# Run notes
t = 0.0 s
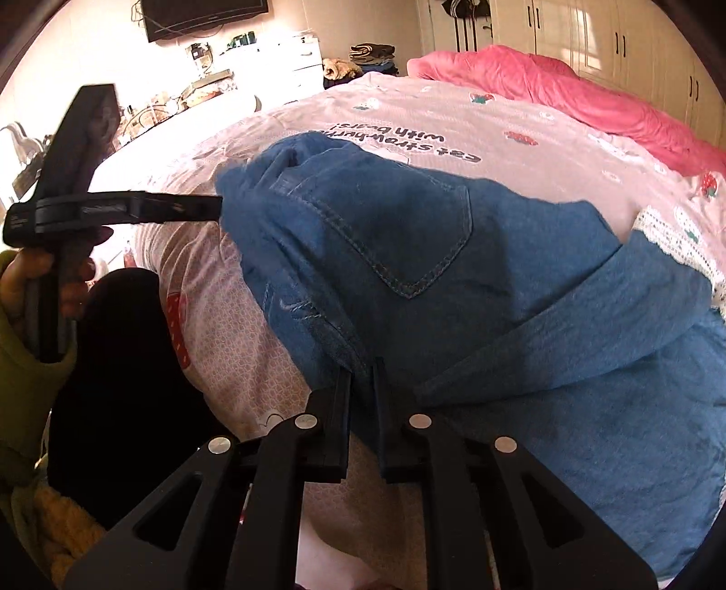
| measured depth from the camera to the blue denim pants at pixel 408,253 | 142 millimetres. |
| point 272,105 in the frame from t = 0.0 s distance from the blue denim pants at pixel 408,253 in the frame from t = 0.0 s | 1504 millimetres. |
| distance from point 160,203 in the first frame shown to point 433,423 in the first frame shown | 180 millimetres. |
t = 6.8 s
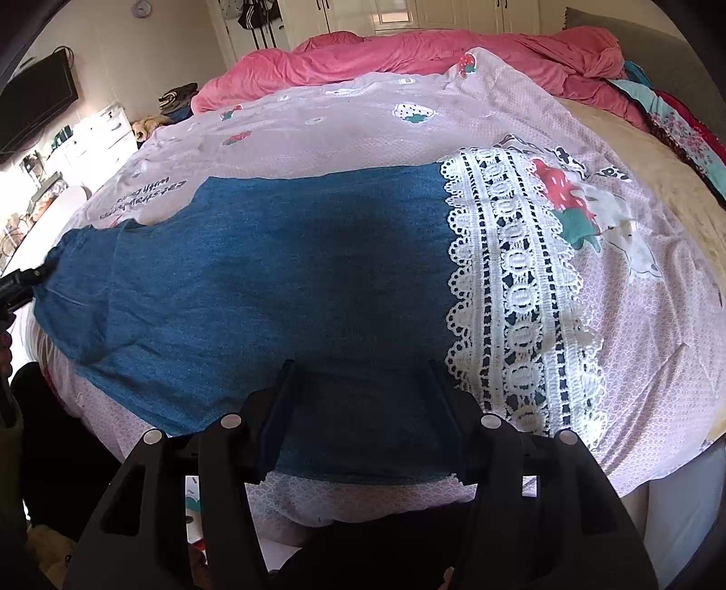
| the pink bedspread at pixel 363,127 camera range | 318 millimetres. |
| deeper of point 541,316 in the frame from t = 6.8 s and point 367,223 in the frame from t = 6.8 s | Point 367,223 in the frame from t = 6.8 s. |
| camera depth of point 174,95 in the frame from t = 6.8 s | 1430 millimetres. |
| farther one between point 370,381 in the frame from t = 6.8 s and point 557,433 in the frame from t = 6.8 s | Point 370,381 in the frame from t = 6.8 s. |
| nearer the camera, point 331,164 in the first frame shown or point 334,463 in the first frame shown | Point 334,463 in the first frame shown. |
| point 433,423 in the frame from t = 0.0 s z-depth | 73 millimetres. |
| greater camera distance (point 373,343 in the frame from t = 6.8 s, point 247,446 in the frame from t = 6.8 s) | Point 373,343 in the frame from t = 6.8 s. |
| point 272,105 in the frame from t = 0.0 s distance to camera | 1160 millimetres. |
